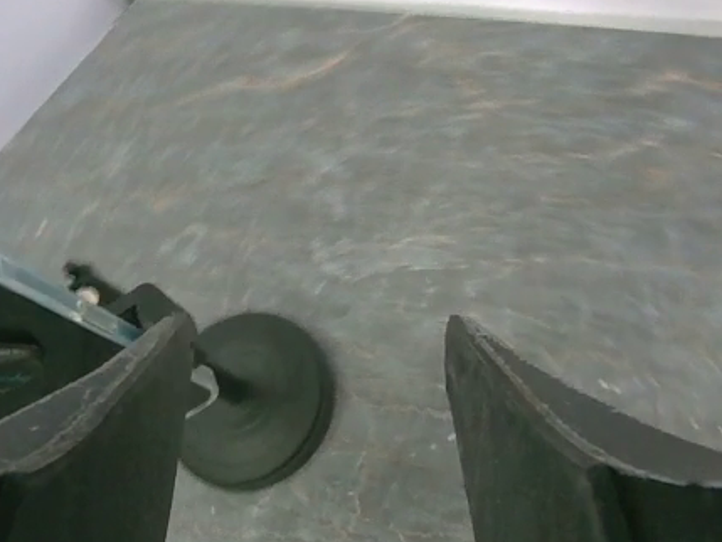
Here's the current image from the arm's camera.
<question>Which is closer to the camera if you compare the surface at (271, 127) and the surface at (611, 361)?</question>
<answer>The surface at (611, 361)</answer>
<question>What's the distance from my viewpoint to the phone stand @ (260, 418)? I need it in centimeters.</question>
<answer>40.4 centimetres</answer>
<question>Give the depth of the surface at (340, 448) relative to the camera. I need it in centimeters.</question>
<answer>39.5 centimetres</answer>
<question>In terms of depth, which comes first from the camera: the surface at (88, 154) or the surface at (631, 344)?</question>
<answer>The surface at (631, 344)</answer>
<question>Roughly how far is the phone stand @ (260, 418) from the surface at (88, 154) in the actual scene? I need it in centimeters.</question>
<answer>37.4 centimetres</answer>
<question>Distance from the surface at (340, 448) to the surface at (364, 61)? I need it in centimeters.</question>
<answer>34.9 centimetres</answer>
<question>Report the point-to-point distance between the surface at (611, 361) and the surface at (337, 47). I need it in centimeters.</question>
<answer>38.2 centimetres</answer>
